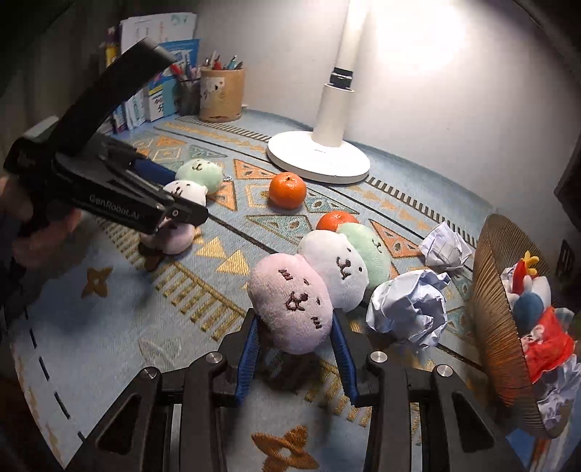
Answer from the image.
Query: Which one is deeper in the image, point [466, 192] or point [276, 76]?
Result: point [276, 76]
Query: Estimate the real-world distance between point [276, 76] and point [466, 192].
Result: approx. 427 mm
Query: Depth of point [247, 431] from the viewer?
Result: approx. 103 mm
